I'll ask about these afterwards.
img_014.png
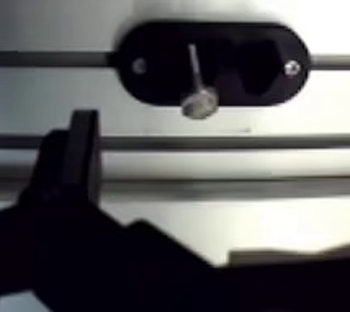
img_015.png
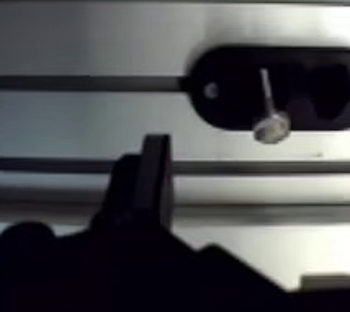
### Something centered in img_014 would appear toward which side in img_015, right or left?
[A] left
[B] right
[B] right

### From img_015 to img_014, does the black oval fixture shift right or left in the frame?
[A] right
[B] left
[B] left

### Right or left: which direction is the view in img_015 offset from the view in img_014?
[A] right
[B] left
[B] left

